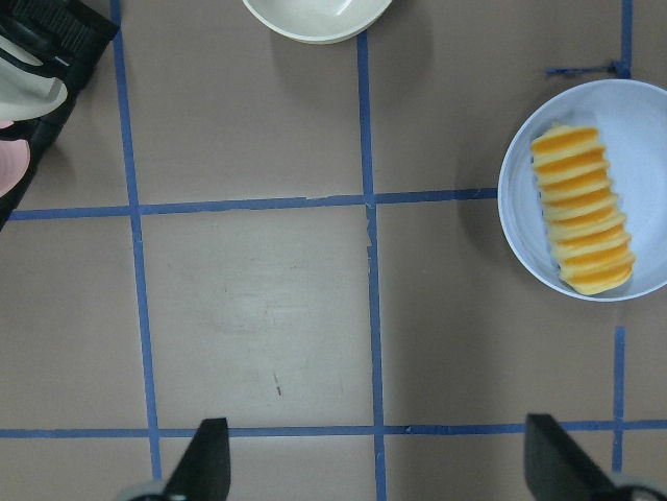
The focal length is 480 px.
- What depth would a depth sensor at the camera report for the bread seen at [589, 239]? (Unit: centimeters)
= 42.5
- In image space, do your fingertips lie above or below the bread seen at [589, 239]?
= below
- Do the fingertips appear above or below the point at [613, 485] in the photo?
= above
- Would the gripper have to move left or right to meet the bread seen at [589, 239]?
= right
